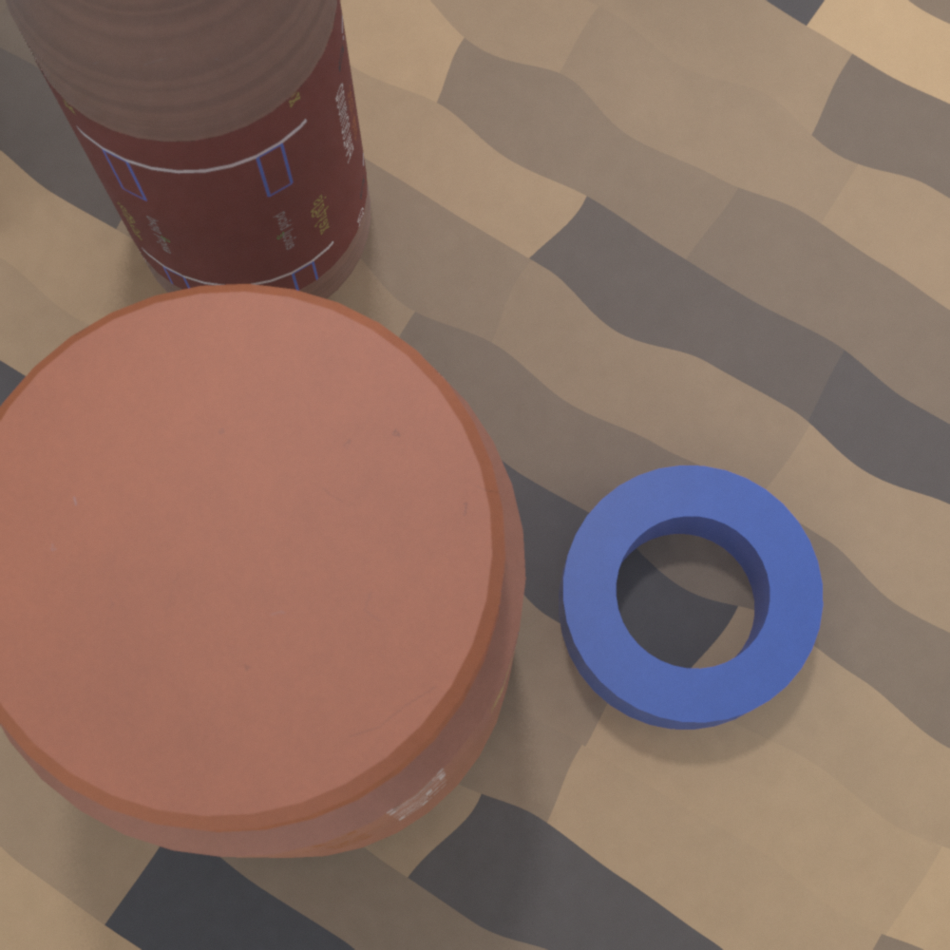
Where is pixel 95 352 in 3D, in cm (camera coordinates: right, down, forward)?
(-5.7, -1.8, 24.5)

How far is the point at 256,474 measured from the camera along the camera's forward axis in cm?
24.1

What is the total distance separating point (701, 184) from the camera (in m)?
0.377

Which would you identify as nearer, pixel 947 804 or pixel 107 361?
pixel 107 361

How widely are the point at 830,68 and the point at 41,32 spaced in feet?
0.659

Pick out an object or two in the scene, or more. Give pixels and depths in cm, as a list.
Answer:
- jar (252,575): 23.8 cm

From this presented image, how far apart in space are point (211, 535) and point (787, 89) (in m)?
0.208

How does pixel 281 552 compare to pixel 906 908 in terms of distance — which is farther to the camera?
pixel 906 908

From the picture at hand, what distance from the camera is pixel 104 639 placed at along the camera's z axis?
0.772 feet

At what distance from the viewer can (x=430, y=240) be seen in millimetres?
374

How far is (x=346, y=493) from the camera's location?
240 mm

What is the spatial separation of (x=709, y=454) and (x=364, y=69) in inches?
4.82

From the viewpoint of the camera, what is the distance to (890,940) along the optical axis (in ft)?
1.110

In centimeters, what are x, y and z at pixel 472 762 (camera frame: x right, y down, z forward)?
(0.0, 5.9, 33.0)

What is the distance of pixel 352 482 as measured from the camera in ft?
0.790

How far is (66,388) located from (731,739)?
0.561 feet

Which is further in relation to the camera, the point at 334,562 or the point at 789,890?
the point at 789,890

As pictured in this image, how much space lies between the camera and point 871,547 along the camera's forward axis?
0.358 m
